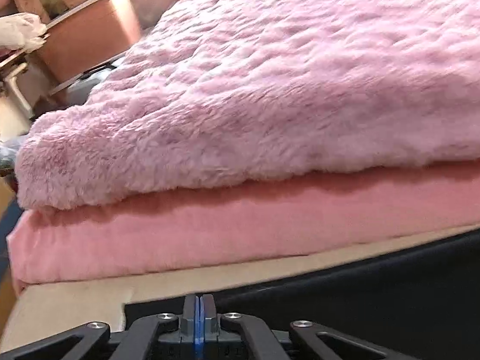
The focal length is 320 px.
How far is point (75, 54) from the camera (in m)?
1.44
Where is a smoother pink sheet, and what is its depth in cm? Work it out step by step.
Position in the image: (316, 212)
Edges: (274, 182), (284, 256)
Size in pixels = sqrt((284 - 274)**2 + (256 - 182)**2) = 75 px
Actual size ~ 7.9 cm
Depth = focal length * actual size / size in pixels = 320 * 7.9 / 75 = 33.7 cm
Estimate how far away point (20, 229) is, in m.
0.46
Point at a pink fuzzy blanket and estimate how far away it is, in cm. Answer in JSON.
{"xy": [345, 65], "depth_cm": 28.1}
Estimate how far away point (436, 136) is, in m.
0.26
